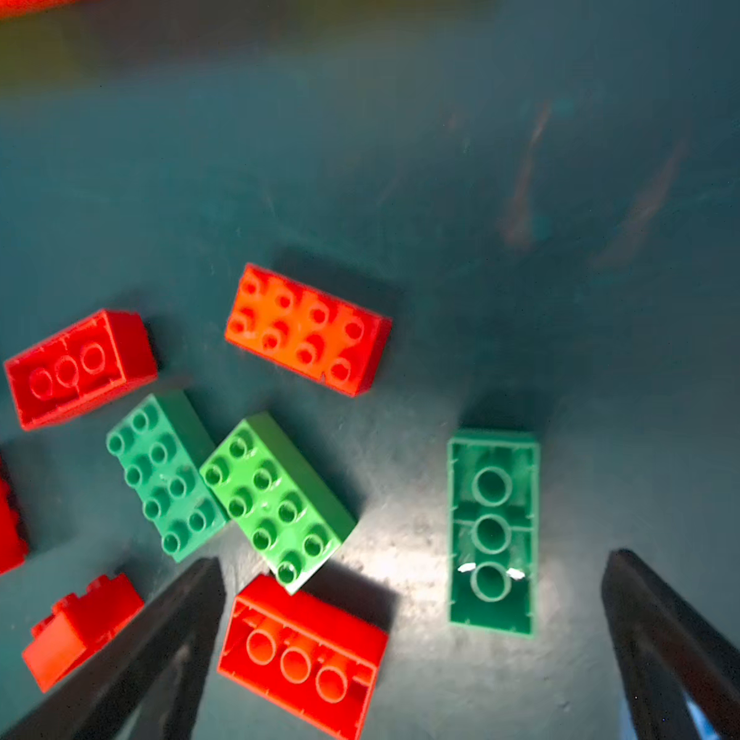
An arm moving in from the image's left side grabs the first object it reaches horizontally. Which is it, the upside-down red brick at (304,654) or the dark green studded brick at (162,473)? The dark green studded brick
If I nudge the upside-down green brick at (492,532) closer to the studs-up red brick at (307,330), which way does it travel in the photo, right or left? Left
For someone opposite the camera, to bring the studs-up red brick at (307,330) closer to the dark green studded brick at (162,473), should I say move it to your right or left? Right
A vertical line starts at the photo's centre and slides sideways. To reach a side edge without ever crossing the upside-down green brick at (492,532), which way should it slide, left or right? Left
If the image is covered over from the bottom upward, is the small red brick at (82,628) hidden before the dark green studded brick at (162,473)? Yes
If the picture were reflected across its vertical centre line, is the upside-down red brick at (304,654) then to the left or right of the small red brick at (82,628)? Left
